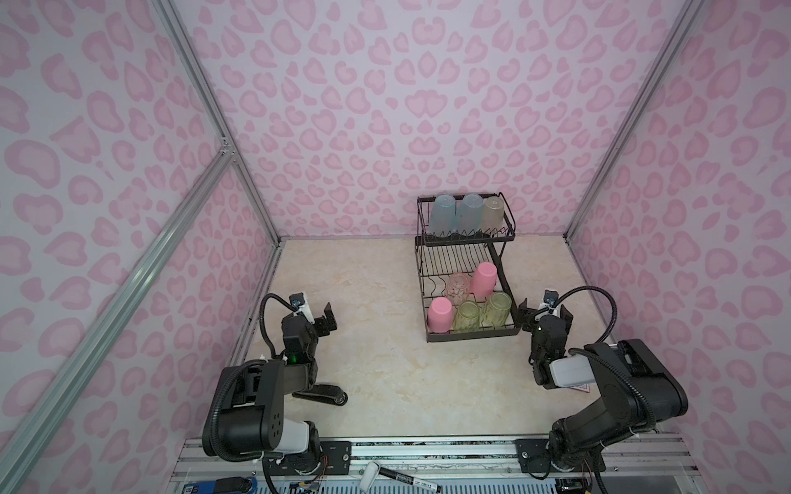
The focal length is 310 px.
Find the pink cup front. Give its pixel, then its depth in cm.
(441, 310), 87.6 cm
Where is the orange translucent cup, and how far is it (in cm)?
(458, 284), 101.7 cm
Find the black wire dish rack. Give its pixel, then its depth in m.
(466, 283), 1.039 m
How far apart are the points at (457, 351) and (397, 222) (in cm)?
54.6
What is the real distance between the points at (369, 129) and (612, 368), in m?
0.85
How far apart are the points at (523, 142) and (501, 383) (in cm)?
73.8
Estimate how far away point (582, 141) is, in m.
0.97
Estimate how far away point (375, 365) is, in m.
0.91
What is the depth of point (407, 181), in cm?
107.7
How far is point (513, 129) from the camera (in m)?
0.95
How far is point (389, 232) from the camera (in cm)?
125.5
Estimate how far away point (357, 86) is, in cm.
85.0
